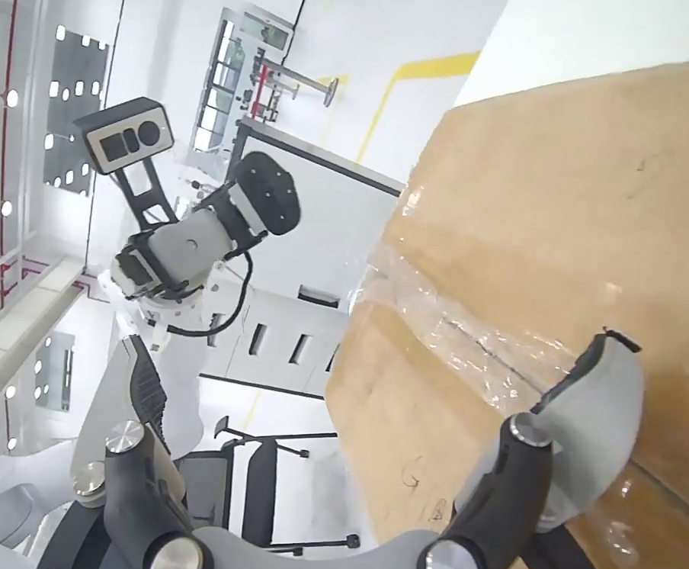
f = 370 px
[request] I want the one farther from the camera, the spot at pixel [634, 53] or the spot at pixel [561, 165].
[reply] The spot at pixel [634, 53]
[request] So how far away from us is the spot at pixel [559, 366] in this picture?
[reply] 134 millimeters
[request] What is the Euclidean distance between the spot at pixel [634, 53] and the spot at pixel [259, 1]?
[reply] 5422 millimeters
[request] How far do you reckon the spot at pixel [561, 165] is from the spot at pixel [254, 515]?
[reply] 1535 millimeters
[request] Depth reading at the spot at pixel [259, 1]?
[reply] 4515 millimeters
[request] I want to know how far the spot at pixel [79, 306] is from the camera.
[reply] 4752 millimeters
